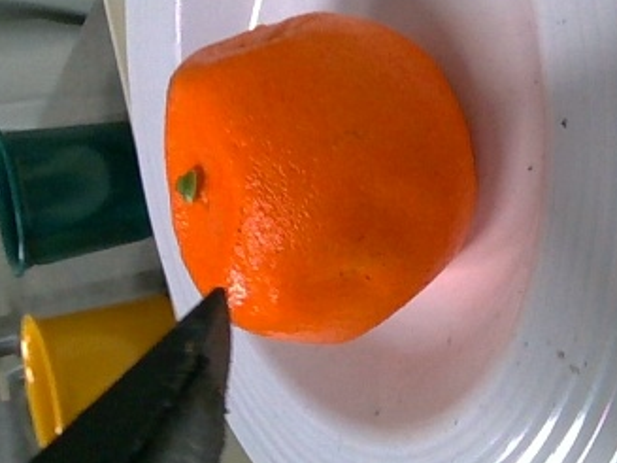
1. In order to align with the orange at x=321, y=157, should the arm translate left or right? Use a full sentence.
To bring the tool in line with the orange at x=321, y=157, nudge it left.
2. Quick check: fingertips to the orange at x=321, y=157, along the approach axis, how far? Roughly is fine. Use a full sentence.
The approach depth from the fingertips to the orange at x=321, y=157 is about 0.04 metres.
